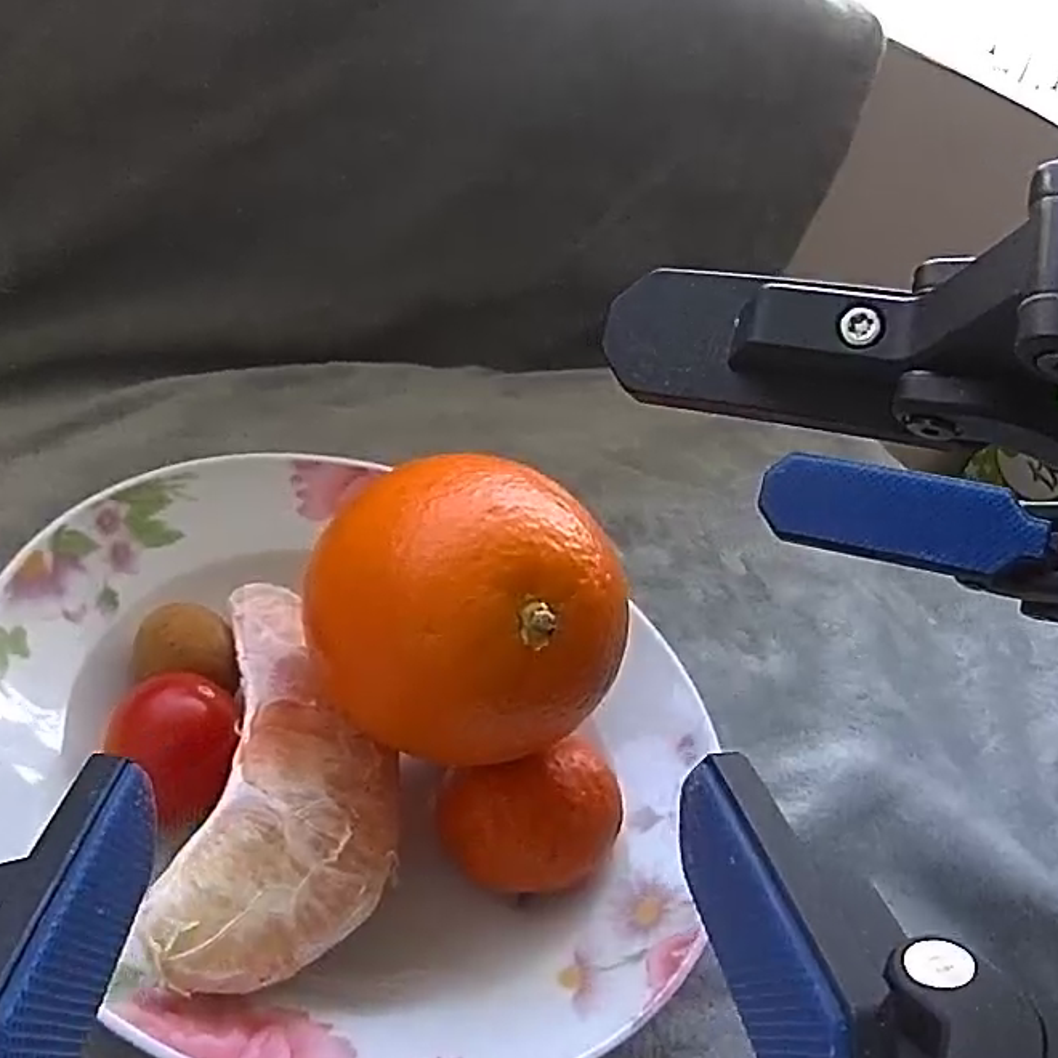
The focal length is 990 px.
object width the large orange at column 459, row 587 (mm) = 63
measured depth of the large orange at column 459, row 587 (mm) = 173
